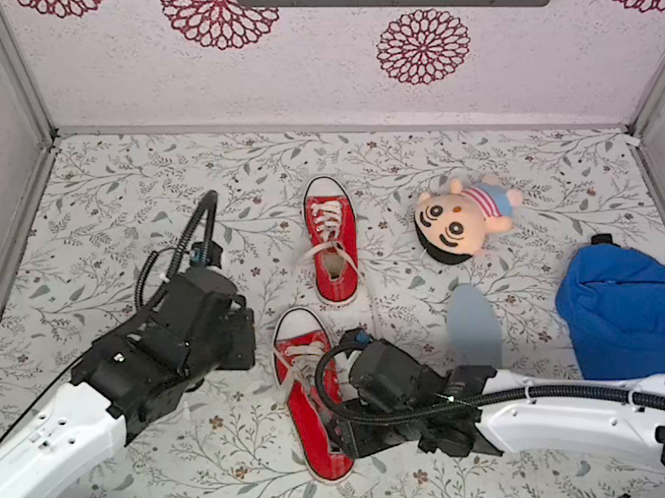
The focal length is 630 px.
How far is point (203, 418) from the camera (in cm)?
87.9
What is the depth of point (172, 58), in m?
1.151
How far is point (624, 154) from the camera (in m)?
1.210
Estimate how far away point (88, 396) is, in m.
0.531
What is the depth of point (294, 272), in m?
1.030
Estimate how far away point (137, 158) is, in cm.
119.9
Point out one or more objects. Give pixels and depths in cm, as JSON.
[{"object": "cartoon boy plush doll", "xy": [453, 224], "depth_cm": 99.2}]
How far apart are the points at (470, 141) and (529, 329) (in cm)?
40.5
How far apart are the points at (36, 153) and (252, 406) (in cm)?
71.6
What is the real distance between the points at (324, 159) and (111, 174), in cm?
39.9
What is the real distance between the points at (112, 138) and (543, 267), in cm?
83.0
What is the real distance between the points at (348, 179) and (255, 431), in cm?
48.4
